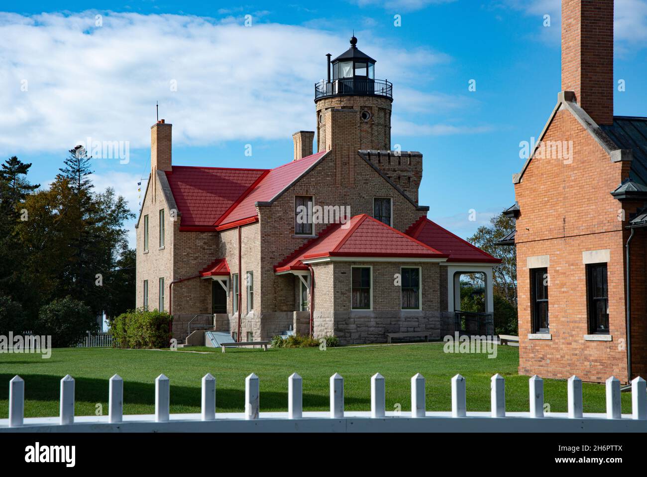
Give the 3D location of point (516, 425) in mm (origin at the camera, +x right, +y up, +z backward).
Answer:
(2053, -1987, -8930)

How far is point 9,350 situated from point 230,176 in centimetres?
1573

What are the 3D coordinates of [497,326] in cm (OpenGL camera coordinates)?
(923, -465, -4450)

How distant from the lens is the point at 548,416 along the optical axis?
9.28m

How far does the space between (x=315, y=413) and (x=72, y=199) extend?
4838 centimetres

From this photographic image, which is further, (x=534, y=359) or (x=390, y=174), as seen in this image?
(x=390, y=174)

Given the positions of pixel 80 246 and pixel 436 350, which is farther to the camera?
pixel 80 246

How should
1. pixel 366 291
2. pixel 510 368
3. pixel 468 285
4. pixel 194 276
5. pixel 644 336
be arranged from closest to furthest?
1. pixel 644 336
2. pixel 510 368
3. pixel 366 291
4. pixel 194 276
5. pixel 468 285

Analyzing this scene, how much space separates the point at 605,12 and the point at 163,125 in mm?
27135

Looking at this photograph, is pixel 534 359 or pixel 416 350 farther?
pixel 416 350

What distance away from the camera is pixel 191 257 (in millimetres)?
39438

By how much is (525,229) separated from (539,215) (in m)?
0.64

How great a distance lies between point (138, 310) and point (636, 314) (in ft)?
89.7

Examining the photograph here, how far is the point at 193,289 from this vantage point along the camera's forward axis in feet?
129

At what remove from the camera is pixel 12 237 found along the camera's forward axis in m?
47.2

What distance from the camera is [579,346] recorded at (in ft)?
58.9

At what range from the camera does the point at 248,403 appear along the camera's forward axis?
8.47m

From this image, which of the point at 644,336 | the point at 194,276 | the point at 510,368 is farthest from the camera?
the point at 194,276

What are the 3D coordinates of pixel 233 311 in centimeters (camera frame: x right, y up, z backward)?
(-405, -327, -3778)

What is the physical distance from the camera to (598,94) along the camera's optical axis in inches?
746

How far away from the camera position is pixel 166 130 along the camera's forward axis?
4200 cm

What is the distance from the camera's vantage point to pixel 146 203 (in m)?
44.6

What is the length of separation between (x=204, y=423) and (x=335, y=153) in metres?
28.0
